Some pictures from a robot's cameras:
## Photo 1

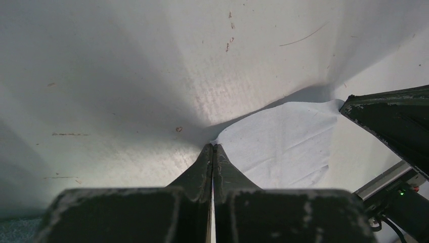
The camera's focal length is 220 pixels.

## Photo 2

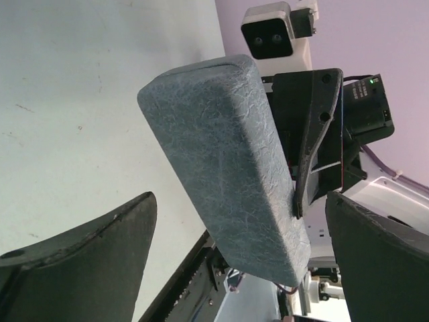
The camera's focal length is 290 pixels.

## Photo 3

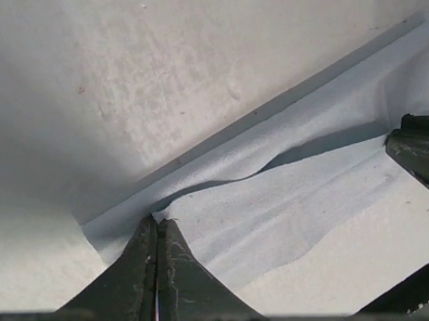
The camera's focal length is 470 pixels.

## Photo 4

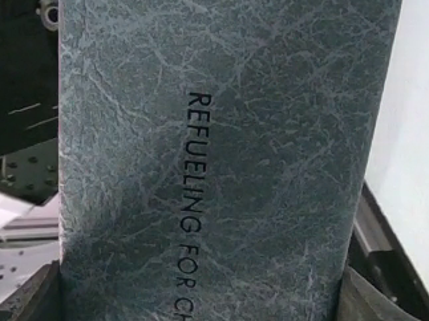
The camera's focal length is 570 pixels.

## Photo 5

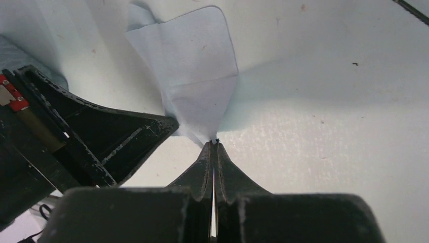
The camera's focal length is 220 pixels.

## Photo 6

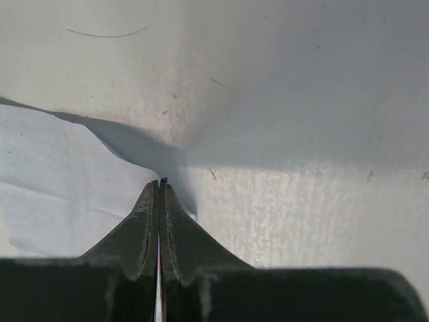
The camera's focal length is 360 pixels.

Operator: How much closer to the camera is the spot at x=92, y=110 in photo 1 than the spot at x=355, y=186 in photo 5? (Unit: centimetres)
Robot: 5.3 cm
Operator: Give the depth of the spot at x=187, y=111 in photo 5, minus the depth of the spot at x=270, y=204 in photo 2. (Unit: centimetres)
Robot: 4.3 cm
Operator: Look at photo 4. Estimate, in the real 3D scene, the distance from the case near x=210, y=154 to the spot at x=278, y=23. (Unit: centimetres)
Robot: 2.8 cm
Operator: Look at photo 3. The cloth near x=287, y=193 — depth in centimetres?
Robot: 17.7 cm
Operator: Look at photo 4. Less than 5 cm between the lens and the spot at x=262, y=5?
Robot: no
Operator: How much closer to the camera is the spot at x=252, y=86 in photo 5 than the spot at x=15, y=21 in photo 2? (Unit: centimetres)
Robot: 10.6 cm
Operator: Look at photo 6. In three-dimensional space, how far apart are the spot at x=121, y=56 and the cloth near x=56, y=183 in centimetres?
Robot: 9.0 cm
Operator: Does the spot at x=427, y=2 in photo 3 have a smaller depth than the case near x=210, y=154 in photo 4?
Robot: no
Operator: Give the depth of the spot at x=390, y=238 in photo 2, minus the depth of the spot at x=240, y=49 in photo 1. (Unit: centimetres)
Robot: -4.6 cm
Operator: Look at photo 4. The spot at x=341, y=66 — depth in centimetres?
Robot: 10.8 cm
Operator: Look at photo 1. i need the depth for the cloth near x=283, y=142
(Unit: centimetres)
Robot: 18.5 cm
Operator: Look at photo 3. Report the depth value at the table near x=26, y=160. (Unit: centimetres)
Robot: 11.7 cm
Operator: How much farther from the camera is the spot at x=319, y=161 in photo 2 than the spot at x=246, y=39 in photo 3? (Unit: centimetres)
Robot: 9.1 cm
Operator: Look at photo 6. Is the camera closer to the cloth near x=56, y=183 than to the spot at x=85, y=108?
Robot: no
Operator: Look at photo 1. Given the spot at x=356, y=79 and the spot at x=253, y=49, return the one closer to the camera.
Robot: the spot at x=253, y=49
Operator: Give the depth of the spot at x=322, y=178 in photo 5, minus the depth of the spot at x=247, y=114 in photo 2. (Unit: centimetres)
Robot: 3.2 cm
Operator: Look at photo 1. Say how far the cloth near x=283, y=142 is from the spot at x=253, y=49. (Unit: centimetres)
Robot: 8.9 cm
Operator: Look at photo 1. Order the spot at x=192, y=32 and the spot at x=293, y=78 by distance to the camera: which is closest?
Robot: the spot at x=192, y=32
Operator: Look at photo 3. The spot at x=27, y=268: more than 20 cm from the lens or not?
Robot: no
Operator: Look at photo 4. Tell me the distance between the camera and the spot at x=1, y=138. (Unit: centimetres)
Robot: 22.9 cm
